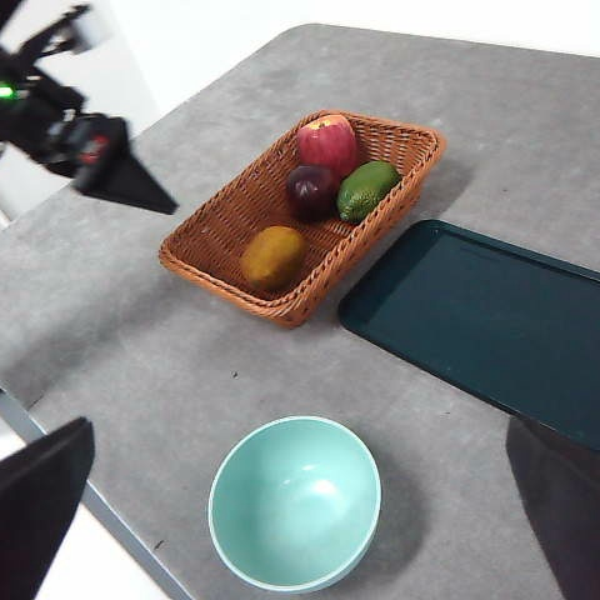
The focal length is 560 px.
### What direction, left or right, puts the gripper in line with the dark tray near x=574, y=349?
right

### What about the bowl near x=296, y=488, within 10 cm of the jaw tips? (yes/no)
no

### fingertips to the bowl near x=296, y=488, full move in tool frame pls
left by 0.3 cm; down by 21.6 cm; forward by 24.2 cm

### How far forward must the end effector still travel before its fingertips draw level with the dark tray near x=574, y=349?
~31.0 cm

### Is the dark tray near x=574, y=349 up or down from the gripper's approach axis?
down

